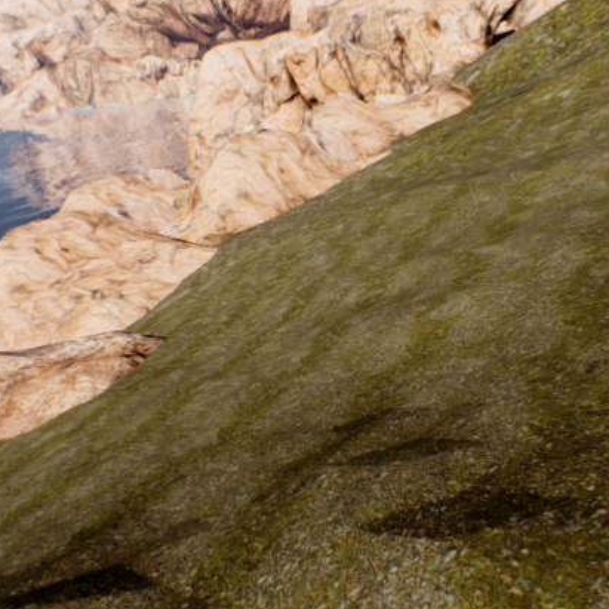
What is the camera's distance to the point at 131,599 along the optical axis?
18.0 feet

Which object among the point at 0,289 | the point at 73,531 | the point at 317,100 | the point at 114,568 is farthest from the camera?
the point at 317,100

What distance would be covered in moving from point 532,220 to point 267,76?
248 feet

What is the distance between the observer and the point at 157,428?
1161cm

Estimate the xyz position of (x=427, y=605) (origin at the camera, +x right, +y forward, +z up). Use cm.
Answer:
(96, 357, -233)

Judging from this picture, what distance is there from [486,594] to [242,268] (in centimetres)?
2101

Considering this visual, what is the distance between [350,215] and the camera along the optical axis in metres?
22.7

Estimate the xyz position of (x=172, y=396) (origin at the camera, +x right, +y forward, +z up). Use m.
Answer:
(-3.59, 13.53, -2.55)

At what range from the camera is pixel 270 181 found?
34.3 metres

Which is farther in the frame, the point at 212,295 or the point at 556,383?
the point at 212,295

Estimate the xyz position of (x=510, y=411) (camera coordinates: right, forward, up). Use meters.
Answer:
(2.82, 6.20, -1.45)

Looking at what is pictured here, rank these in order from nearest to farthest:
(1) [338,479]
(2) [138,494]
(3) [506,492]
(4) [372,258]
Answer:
1. (3) [506,492]
2. (1) [338,479]
3. (2) [138,494]
4. (4) [372,258]

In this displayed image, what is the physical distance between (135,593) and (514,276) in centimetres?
934

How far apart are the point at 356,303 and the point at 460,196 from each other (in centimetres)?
805

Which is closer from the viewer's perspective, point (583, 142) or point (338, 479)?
point (338, 479)

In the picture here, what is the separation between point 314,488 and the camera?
233 inches

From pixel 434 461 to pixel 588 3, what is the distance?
2608 inches

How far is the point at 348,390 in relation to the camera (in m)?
9.50

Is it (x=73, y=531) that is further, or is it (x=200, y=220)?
(x=200, y=220)

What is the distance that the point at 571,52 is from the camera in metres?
46.9

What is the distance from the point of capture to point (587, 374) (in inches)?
242

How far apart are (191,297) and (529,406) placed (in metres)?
19.5

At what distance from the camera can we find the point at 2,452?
14575mm
